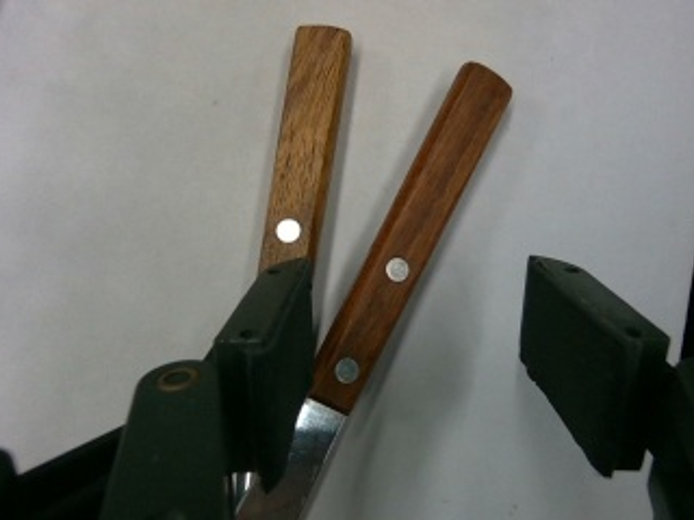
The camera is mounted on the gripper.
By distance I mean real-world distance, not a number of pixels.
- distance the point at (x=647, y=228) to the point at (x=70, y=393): 16.2 cm
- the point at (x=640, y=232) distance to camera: 12.5 cm
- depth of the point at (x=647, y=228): 12.5 cm
